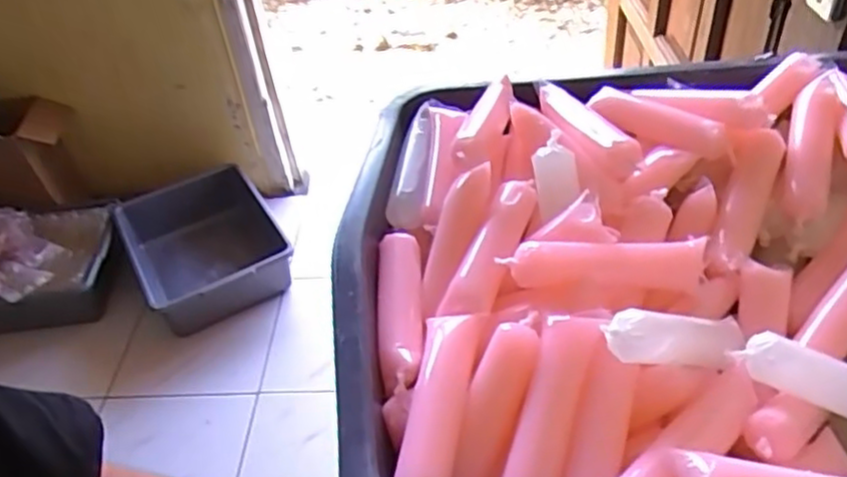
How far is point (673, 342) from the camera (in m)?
0.35
